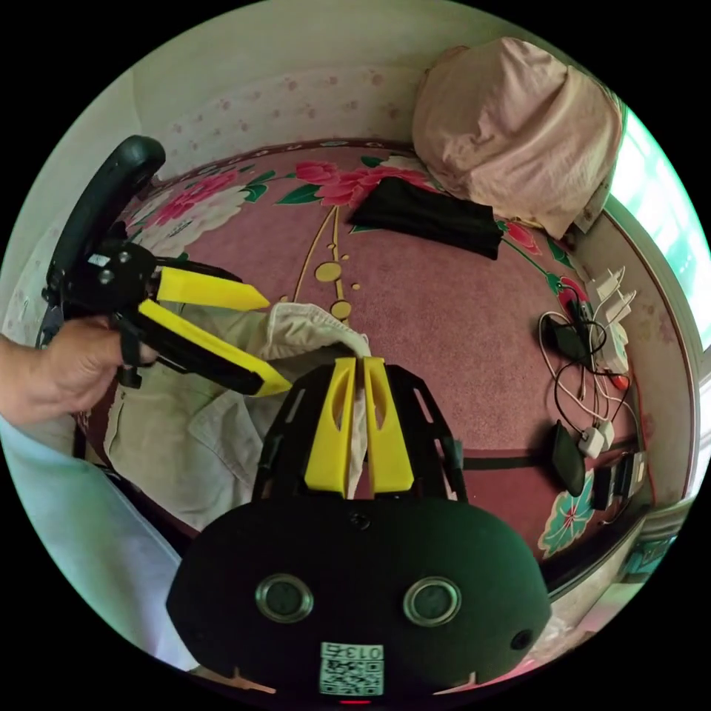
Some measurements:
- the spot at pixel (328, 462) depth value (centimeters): 6.5
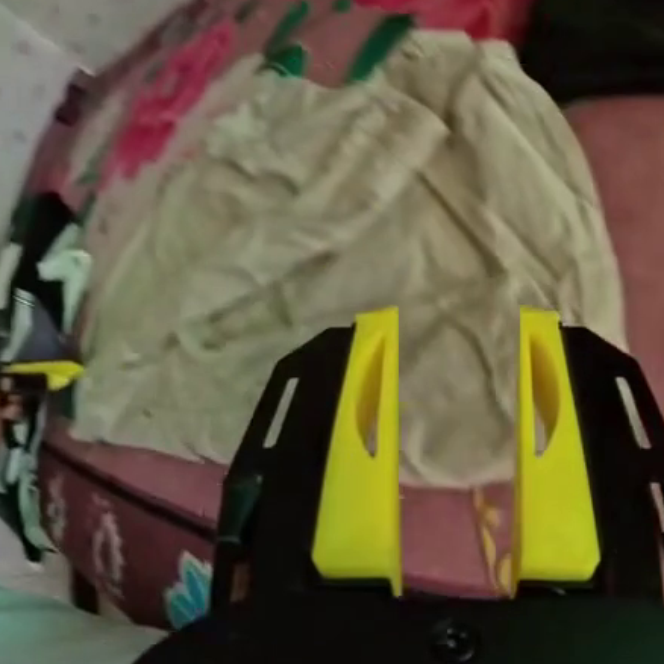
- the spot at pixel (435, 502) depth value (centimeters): 27.8
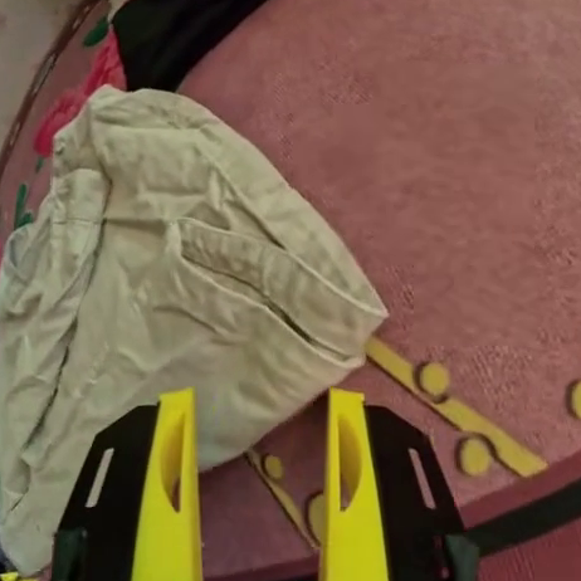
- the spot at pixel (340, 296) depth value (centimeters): 15.2
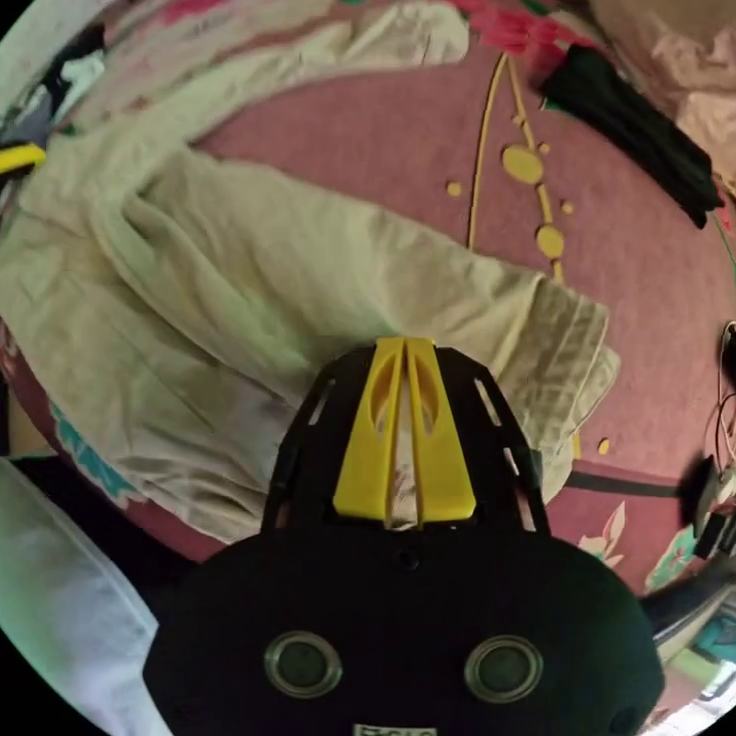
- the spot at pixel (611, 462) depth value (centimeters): 18.1
